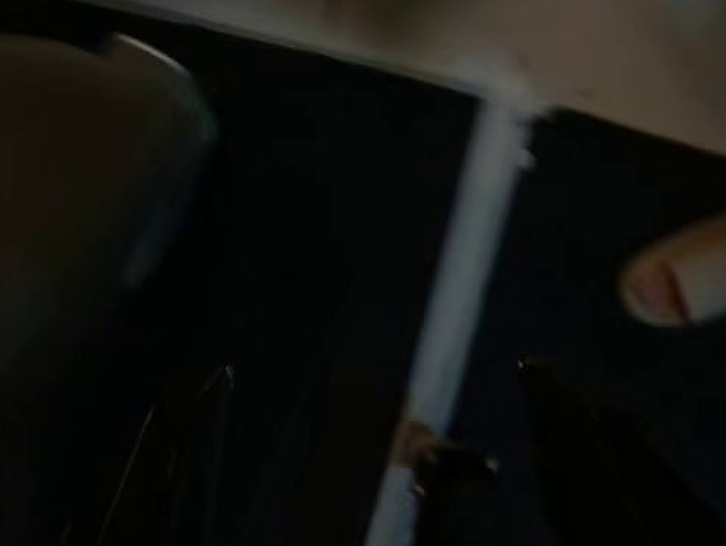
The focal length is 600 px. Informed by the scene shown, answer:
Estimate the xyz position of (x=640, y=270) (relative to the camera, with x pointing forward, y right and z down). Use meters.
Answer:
(0.615, 0.279, -0.002)

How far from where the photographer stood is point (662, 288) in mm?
597

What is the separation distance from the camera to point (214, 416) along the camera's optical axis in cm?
9.3

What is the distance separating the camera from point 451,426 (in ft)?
2.158

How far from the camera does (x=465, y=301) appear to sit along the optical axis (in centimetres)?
63.1

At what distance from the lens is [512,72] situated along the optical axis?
0.631 m

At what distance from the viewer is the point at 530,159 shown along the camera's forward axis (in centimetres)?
61.6

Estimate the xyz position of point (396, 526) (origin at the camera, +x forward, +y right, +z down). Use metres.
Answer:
(0.700, 0.040, 0.302)

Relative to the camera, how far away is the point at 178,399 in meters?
0.089

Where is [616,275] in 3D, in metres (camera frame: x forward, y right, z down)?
(0.646, 0.269, 0.003)

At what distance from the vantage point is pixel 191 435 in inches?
3.31

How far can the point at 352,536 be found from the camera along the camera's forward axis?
704 millimetres
